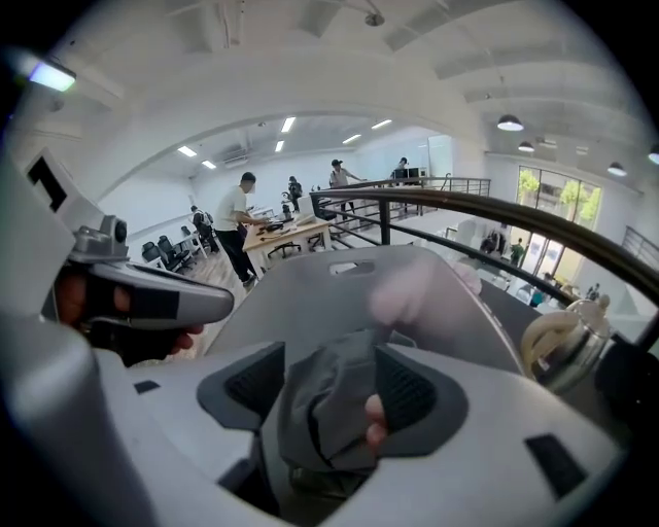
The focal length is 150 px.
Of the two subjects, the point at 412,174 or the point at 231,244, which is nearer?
the point at 231,244

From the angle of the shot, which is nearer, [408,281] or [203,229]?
[408,281]

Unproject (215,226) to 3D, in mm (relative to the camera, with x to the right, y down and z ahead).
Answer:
(-1405, -475, 1609)

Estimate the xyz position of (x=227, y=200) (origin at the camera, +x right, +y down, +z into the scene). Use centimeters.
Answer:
(-120.8, -76.4, 152.8)

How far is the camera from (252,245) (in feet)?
3.945

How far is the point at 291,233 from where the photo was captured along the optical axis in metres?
1.309

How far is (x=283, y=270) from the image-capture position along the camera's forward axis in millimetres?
248

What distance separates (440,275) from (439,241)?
2.198ft

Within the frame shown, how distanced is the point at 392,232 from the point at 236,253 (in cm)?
263.0

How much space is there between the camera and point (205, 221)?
3.400 m

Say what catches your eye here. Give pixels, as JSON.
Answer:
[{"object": "bunched grey cloth", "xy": [323, 407]}]

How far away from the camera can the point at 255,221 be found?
1747 mm

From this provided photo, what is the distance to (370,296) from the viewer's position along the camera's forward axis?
0.863 ft

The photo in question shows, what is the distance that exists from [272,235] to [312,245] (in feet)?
4.914

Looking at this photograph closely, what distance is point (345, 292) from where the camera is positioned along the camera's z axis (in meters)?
0.269

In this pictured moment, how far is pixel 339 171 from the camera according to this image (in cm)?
302.9

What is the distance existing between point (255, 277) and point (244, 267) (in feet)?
0.887

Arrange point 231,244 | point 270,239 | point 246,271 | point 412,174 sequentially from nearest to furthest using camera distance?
point 270,239 < point 231,244 < point 246,271 < point 412,174
